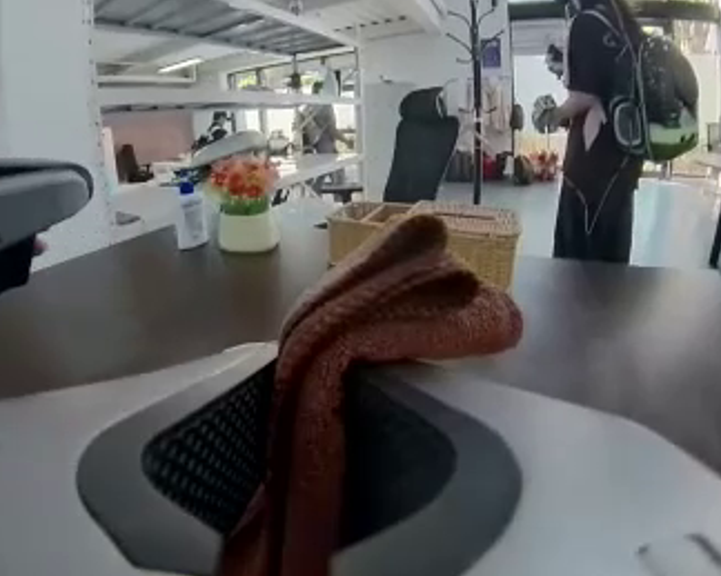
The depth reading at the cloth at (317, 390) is 10cm.
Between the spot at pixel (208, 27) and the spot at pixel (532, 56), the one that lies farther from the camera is the spot at pixel (532, 56).
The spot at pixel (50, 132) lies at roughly 53cm from the camera.
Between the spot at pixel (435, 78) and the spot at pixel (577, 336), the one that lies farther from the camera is the spot at pixel (435, 78).
